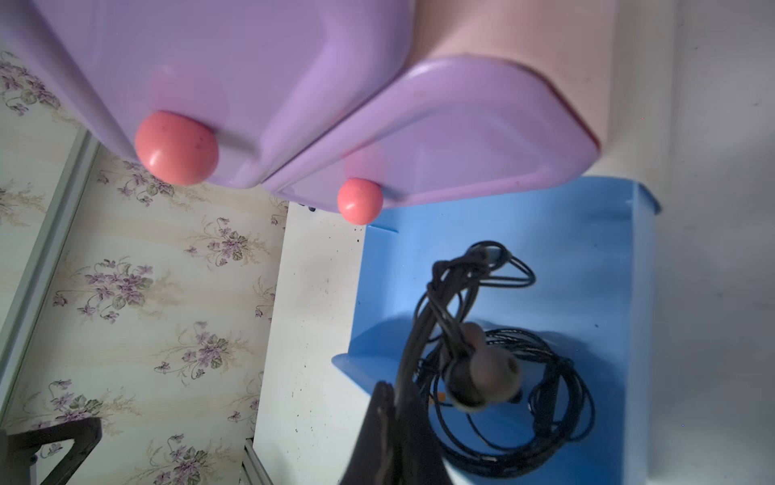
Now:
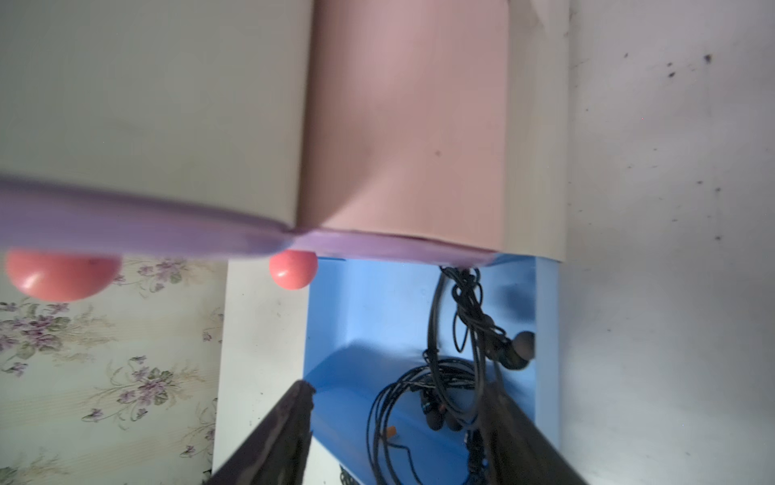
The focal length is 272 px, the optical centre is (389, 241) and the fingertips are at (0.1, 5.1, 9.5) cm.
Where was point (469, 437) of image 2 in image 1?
[535, 400]
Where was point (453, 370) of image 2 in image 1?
[516, 341]
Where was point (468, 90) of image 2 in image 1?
out of view
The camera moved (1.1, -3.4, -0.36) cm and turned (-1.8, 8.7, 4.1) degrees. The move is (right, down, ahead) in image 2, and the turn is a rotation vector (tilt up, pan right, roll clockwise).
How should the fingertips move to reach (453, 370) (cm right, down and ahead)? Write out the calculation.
In image 1: (516, 341)
Lens distortion: small
Corrected for the turn = (516, 341) rotated by (1.8, -8.7, -4.1) degrees = (474, 319)
Parallax in y = 319 - 370 = -51 px
Pixels from centre = 319 - 241 = 78 px
Depth = (focal length · move down - pixels from centre · move ahead) / parallax = (272 · (-3.4) - 78 · (-0.36)) / (-51) = (-924.8 - (-28.08)) / (-51) = -896.72 / (-51) = 17.6 cm
Right of the camera ≈ 4.1 cm
Down from the camera ≈ 7.8 cm
Offset = (right, down, depth) - fingertips = (4.1, 7.8, 17.6) - (0.1, 5.1, 9.5) = (4.0, 2.7, 8.1) cm
Is that point where the fingertips would close? no
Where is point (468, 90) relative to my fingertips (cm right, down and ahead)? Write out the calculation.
In image 1: out of view, so can't triangulate
Estimated depth ≈ 7.9 cm
Right of the camera ≈ 2.3 cm
Down from the camera ≈ -4.1 cm
Offset = (right, down, depth) - fingertips = (2.3, -4.1, 7.9) - (0.1, 5.1, 9.5) = (2.2, -9.2, -1.6) cm
Is that point where the fingertips would close? no
